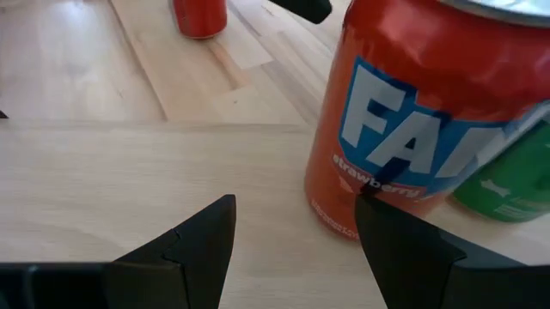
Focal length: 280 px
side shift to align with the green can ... Right 10.5 cm
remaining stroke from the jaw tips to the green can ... 2.7 cm
